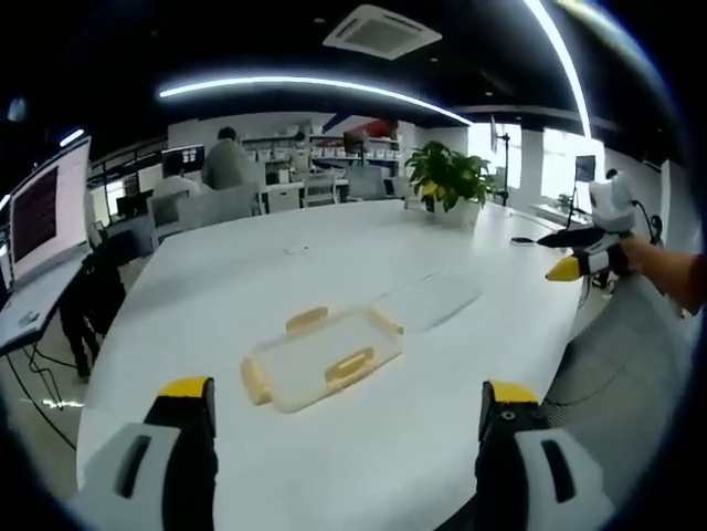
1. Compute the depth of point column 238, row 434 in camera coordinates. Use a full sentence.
From the viewpoint of this photo, point column 238, row 434 is 17 centimeters away.
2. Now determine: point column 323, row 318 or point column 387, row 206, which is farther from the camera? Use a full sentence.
Of the pair point column 323, row 318 and point column 387, row 206, the one farther out is point column 387, row 206.
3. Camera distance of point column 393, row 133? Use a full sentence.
The photo places point column 393, row 133 at a depth of 585 centimeters.
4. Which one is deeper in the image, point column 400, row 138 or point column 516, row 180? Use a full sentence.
Of point column 516, row 180 and point column 400, row 138, the one sitting further away is point column 400, row 138.
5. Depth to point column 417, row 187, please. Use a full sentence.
Seen from the camera, point column 417, row 187 lies at a depth of 91 centimeters.
